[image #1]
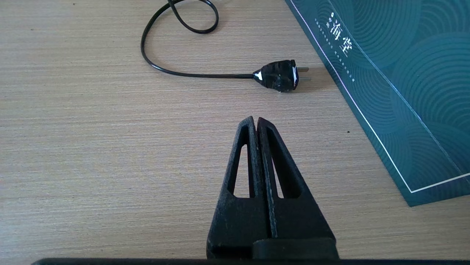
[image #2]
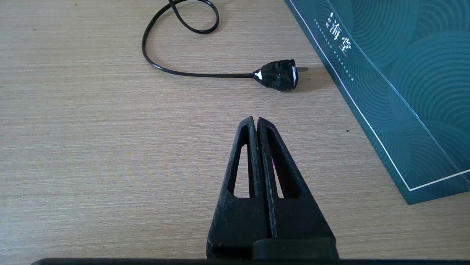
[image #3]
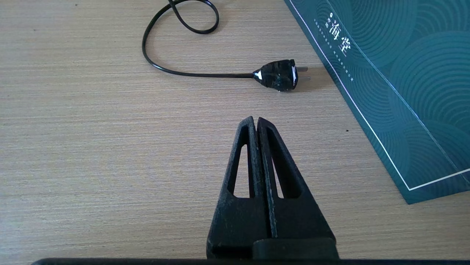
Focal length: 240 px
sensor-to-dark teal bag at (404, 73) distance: 199 mm
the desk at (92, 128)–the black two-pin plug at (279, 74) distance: 202 mm
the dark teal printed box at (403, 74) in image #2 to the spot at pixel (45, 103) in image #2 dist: 349 mm
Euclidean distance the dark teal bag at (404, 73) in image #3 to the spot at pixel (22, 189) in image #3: 352 mm
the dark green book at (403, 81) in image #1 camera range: 201 mm
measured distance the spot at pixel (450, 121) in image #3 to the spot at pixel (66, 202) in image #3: 321 mm
